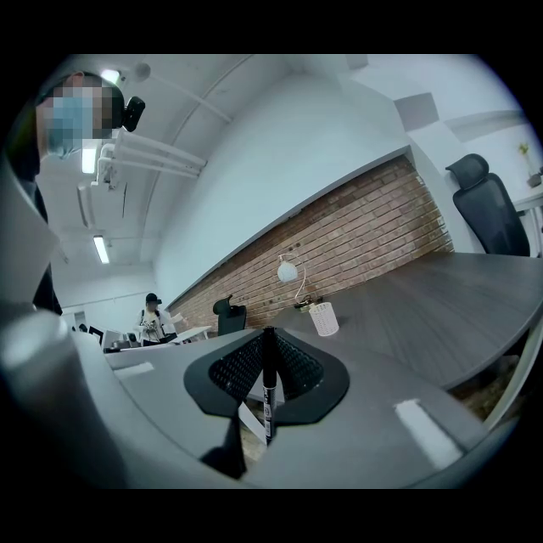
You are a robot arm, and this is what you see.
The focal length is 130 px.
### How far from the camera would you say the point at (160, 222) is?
2.207m

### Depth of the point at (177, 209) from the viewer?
1.855m

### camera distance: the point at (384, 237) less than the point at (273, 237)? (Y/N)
Y

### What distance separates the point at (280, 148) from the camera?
0.819m

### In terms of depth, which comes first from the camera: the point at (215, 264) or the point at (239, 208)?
The point at (239, 208)

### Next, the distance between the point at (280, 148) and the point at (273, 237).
0.760m

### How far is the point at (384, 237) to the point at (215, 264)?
1.533m

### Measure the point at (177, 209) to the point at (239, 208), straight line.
1.652m

